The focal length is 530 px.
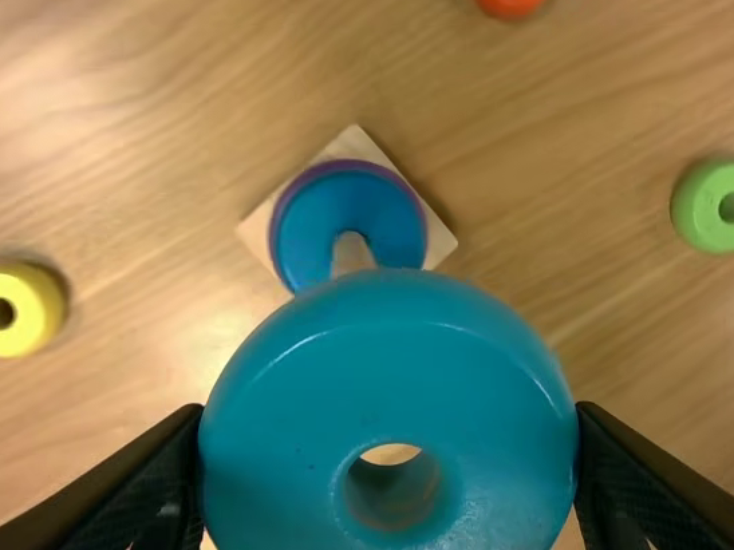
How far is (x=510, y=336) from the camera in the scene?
77 millimetres

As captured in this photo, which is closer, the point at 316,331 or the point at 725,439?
the point at 316,331

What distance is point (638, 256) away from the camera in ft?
0.996

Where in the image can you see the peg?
[350,253]

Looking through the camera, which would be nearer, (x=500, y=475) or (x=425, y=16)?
(x=500, y=475)

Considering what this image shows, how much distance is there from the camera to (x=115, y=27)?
0.262 metres

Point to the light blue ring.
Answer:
[494, 388]

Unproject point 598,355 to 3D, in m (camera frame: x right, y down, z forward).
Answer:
(0.140, 0.049, 0.313)

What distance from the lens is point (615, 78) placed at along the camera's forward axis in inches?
11.17

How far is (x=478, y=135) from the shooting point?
285mm

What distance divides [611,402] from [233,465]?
0.987ft

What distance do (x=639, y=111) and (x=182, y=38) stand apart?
25.2cm

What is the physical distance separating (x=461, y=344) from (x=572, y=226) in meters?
0.250

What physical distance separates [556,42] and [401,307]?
0.262m

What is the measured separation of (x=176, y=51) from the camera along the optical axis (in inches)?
10.49

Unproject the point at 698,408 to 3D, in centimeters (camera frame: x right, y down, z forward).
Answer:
(21.0, 8.5, 32.5)

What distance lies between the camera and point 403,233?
0.240 metres

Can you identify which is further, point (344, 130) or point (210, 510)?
point (344, 130)

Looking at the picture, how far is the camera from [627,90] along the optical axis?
28.5 cm
